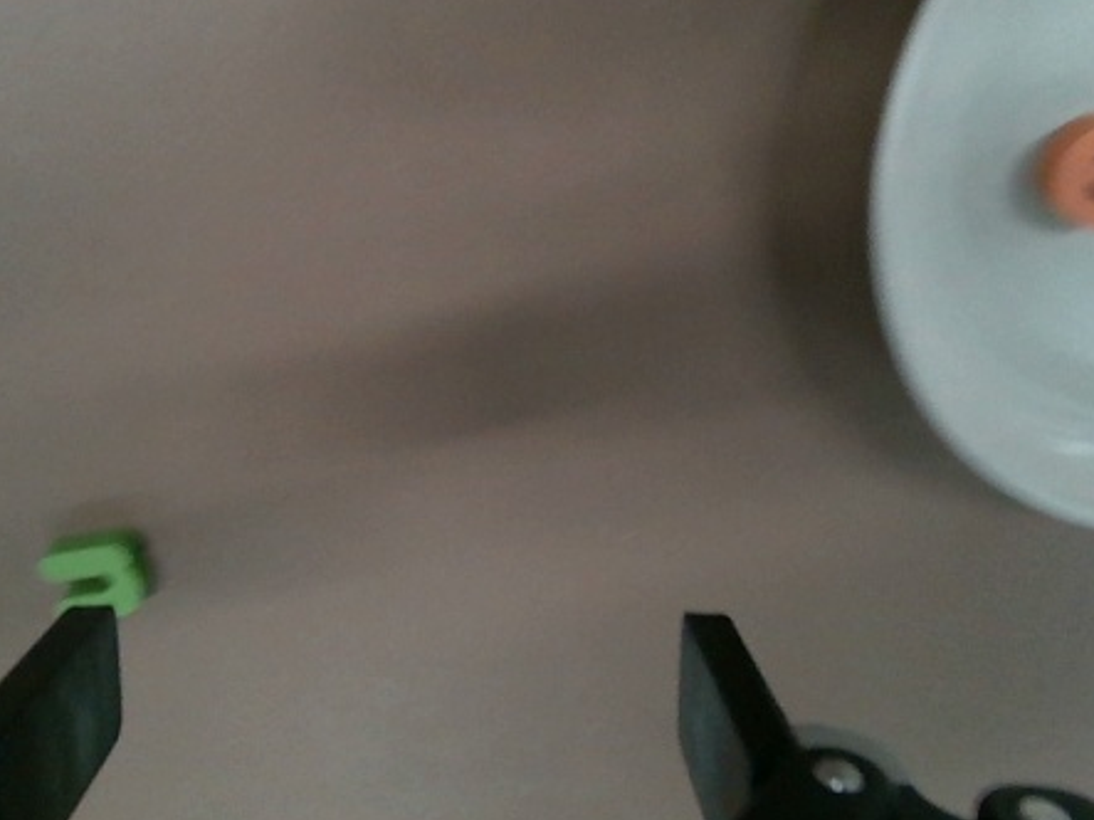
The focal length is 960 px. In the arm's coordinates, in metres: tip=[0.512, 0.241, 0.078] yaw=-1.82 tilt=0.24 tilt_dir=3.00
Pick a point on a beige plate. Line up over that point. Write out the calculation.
Beige plate: at (1018, 381)
Where the gripper would land: (414, 403)
Error right in the picture ≈ 0.150 m
Error up in the picture ≈ 0.008 m
Picture right, in the arm's axes = (cos(yaw), sin(yaw)) = (cos(-1.82), sin(-1.82)) = (-0.247, -0.969)
Picture up, in the arm's axes = (-sin(yaw), cos(yaw)) = (0.969, -0.247)
Move = error right × picture right + error up × picture up = 0.150 × (-0.247, -0.969) + 0.008 × (0.969, -0.247) = (-0.029, -0.147) m
Goal = tip + move = (0.512, 0.241) + (-0.029, -0.147) = (0.483, 0.094) m
Distance to move = √((-0.029)² + (-0.147)²) = 0.150 m
Already lined up (within 0.02 m)? 0.150 ≥ 0.02, so no
